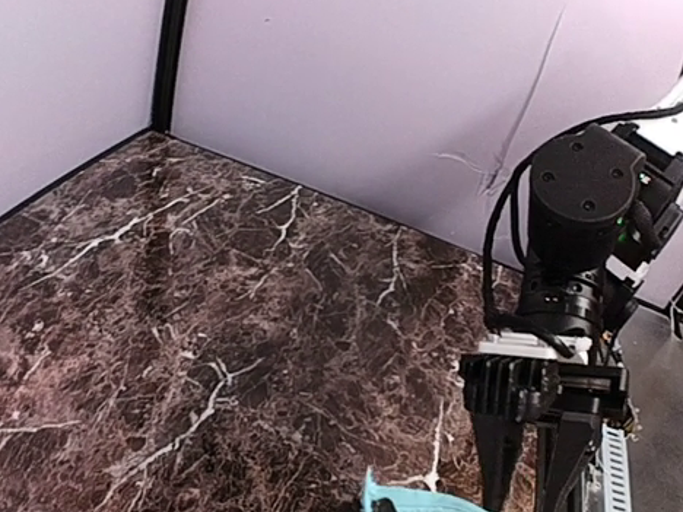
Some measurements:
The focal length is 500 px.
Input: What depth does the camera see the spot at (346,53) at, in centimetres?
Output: ~73.8 centimetres
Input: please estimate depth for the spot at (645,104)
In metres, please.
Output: ~0.618 metres
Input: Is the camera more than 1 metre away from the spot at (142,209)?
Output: nope
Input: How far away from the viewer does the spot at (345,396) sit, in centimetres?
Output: ~49.2 centimetres
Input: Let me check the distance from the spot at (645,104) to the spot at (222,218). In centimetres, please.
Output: ~63.5 centimetres
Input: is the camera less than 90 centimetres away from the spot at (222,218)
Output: yep
